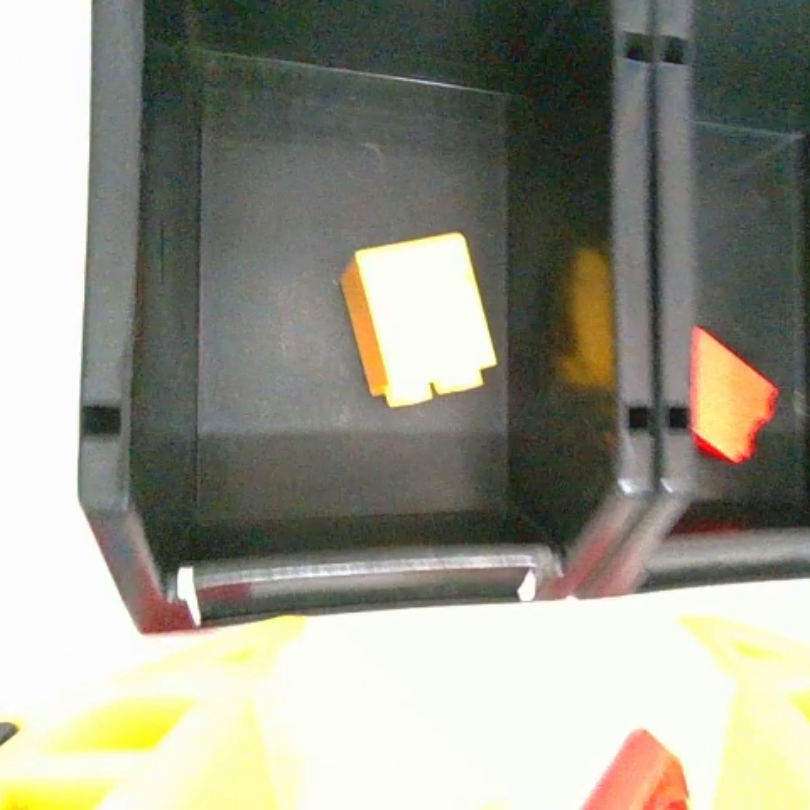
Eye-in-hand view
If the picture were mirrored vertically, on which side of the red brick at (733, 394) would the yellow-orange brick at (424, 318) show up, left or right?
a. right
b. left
b
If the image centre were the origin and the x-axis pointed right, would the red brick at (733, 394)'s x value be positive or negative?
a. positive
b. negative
a
